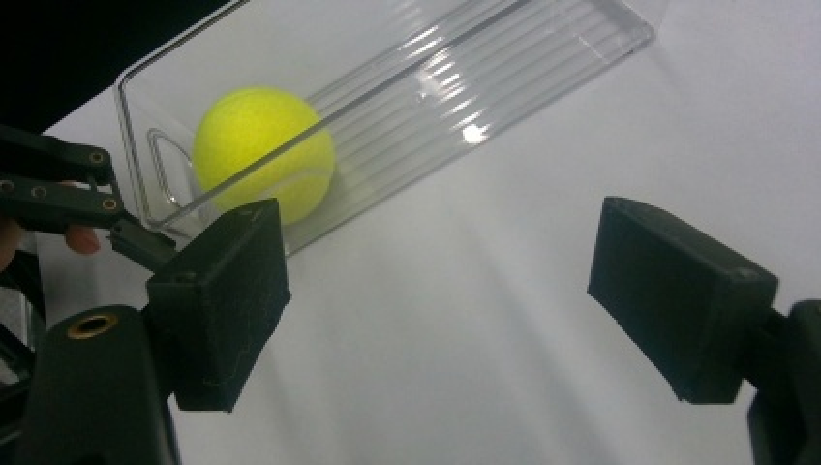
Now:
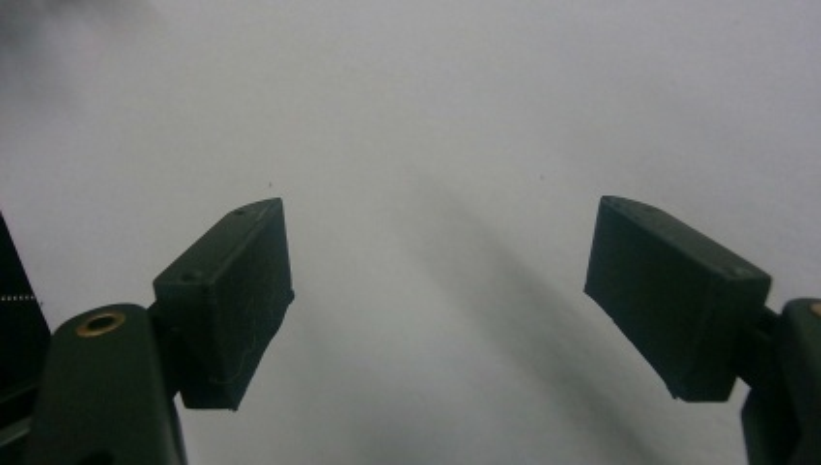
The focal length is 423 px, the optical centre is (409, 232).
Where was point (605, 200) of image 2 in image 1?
on the gripper
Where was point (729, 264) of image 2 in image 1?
on the gripper
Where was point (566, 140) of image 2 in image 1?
out of view
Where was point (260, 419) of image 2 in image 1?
out of view
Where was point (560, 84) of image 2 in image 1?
out of view
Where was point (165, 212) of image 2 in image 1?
out of view
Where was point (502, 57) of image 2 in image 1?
out of view
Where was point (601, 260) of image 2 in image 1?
on the gripper
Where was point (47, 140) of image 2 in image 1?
out of view
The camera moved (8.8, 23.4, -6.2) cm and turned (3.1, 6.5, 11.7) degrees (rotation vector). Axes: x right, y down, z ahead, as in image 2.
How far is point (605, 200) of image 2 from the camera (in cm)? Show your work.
Match in image 1: it moves with the camera, so can't triangulate
Estimated depth ≈ 9.5 cm
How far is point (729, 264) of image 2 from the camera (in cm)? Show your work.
Match in image 1: it moves with the camera, so can't triangulate
Estimated depth ≈ 6.9 cm
